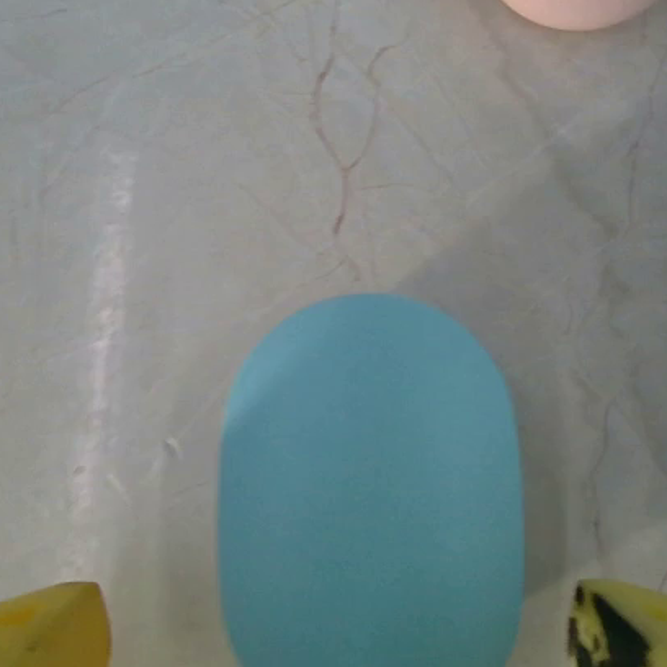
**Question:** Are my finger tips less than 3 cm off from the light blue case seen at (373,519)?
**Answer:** Yep.

